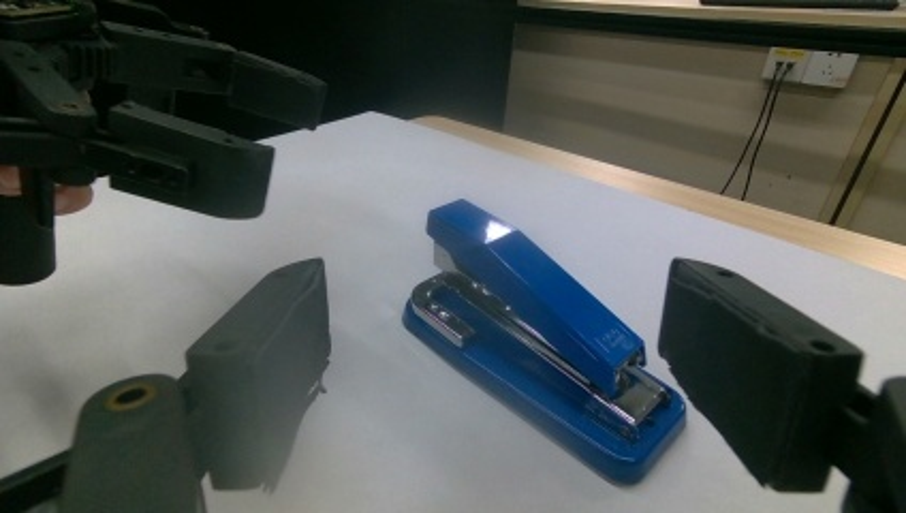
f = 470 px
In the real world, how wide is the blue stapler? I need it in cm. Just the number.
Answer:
6
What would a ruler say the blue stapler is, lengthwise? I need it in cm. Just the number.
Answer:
13
